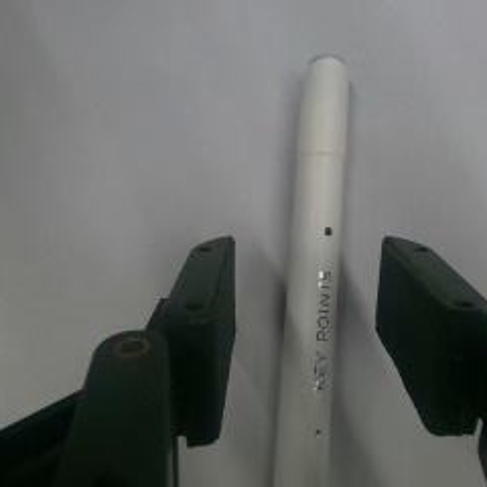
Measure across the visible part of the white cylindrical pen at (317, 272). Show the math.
Physical size ≈ 1.2 cm
Opposite edges: (289, 270), (337, 274)
Size in pixels = √((337 − 289)² + (274 − 270)²) = 48 px
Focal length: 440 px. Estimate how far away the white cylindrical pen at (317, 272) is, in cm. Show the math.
Depth = focal length × physical size / size in pixels = 440 × 1.2 / 48 = 11.0 cm
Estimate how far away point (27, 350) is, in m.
0.11
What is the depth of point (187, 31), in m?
0.13
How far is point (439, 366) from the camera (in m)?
0.07
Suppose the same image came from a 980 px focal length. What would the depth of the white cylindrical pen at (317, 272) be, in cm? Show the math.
Depth = focal length × physical size / size in pixels = 980 × 1.2 / 48 = 24.5 cm
